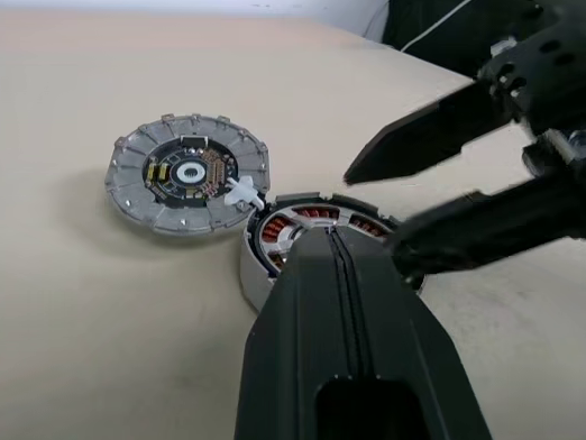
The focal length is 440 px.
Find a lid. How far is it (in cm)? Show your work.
Pixel: (186, 174)
Endpoints: (107, 175), (268, 175)
Apparent size = 268 - 107 = 161 px
Actual size ≈ 8.6 cm
Depth = focal length · actual size / apparent size = 440 · 8.6 / 161 = 23.5 cm
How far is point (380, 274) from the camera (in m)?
0.074
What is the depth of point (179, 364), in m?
0.175
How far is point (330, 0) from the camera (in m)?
0.940
